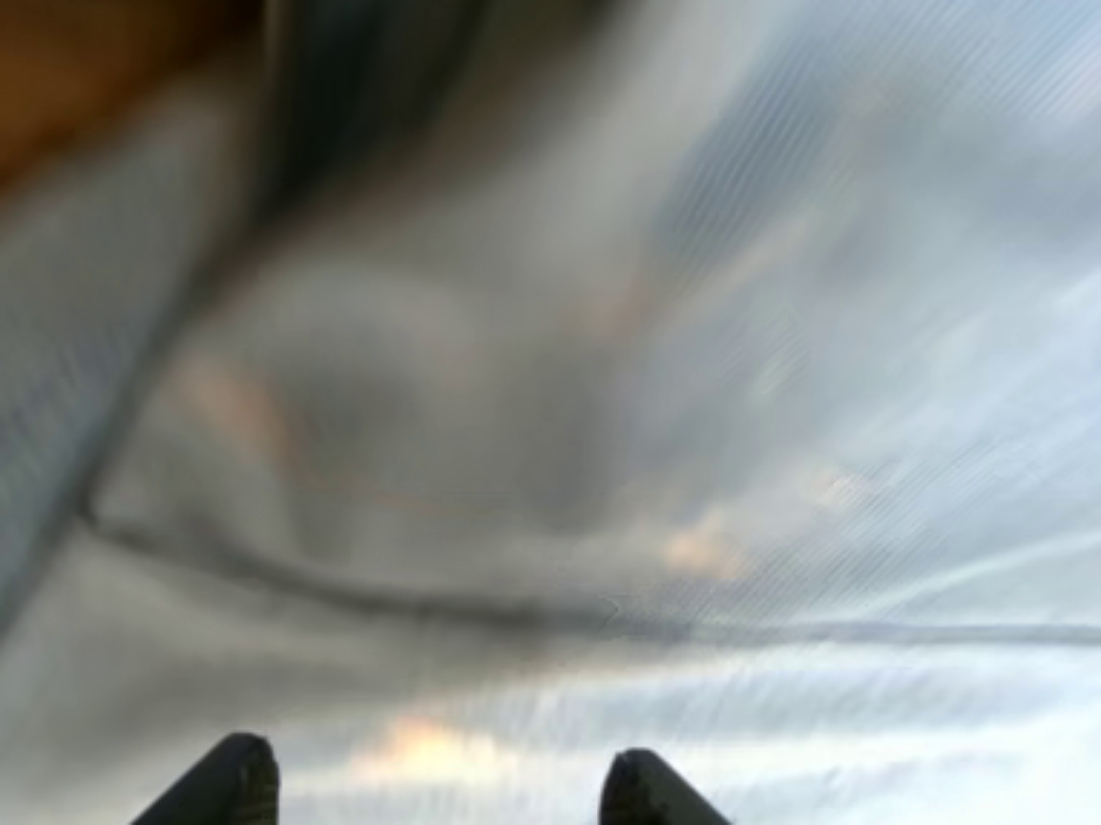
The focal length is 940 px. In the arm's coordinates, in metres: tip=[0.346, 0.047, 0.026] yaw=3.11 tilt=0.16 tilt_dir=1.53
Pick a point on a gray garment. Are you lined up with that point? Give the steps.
Gray garment: pixel (766, 438)
Going straight down, the gripper lands at: (442, 557)
Offset right in the picture ≈ 0.038 m
Offset up in the picture ≈ 0.020 m
Picture right, in the arm's axes = (cos(yaw), sin(yaw)) = (cos(3.11), sin(3.11)) = (-1.000, 0.032)
Picture up, in the arm's axes = (-sin(yaw), cos(yaw)) = (-0.032, -1.000)
Move = offset right * picture right + offset up * picture up = 0.038 * (-1.000, 0.032) + 0.020 * (-0.032, -1.000) = (-0.039, -0.019) m
Target = tip + move = (0.346, 0.047) + (-0.039, -0.019) = (0.307, 0.028) m
Length of the move = sqrt((-0.039)^2 + (-0.019)^2) = 0.043 m
Lined up (within 0.02 m)? 0.043 >= 0.02, so no
